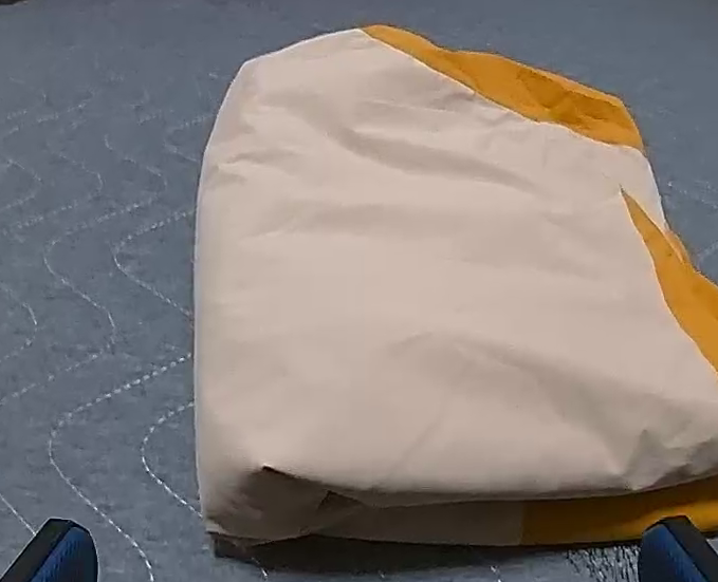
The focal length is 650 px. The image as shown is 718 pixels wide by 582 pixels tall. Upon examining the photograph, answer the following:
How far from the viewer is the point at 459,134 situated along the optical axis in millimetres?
295

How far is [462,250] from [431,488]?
3.69 inches

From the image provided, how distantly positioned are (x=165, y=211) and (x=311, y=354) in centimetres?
17.6

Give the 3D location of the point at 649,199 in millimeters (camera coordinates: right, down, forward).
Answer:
(141, -46, 290)

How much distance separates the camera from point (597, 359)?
192mm

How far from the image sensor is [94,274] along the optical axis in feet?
0.933

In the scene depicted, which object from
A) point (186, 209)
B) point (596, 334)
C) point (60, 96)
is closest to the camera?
point (596, 334)

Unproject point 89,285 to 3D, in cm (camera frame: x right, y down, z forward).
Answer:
(-12.4, -0.3, 27.9)

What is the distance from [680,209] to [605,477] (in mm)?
245

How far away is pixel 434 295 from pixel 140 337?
128mm

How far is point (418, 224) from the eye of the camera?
0.239 metres

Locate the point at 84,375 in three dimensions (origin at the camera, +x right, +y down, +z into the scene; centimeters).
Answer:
(-11.1, 3.3, 24.2)

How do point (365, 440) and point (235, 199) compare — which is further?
point (235, 199)

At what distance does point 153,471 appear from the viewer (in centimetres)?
21.3

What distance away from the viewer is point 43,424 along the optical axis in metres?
0.223

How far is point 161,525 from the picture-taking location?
0.651 feet

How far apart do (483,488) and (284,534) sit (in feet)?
0.197

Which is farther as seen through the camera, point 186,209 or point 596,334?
point 186,209

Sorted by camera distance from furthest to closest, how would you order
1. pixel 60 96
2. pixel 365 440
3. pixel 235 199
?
pixel 60 96 → pixel 235 199 → pixel 365 440

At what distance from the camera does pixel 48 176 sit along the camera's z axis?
1.123ft

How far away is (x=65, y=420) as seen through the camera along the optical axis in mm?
226

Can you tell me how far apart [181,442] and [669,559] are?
0.573 feet
